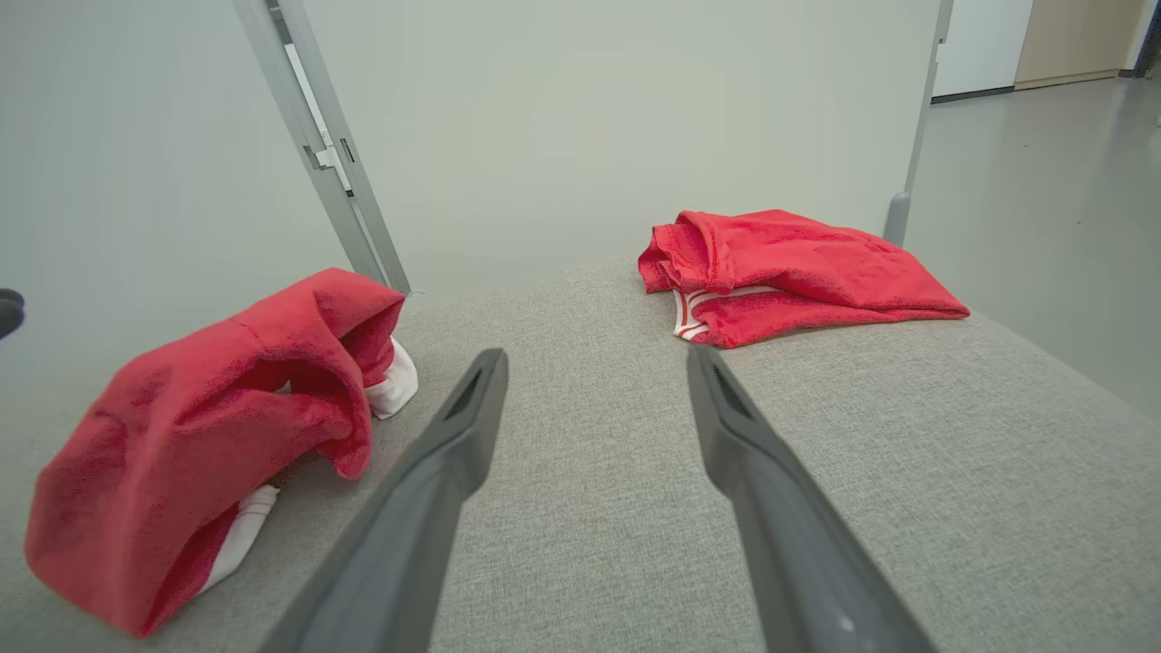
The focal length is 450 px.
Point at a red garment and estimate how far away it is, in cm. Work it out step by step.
Location: (767, 273)
Edges: (644, 280), (932, 277)
Size in the image = √((932 - 644)² + (280 - 277)²) = 288 px
Physical size ≈ 21.9 cm
Depth = focal length · physical size / size in the image = 450 · 21.9 / 288 = 34.2 cm
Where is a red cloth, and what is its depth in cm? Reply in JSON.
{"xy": [191, 432], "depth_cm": 17.7}
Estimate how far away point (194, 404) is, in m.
0.179
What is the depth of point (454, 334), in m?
0.374
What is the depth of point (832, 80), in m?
0.744
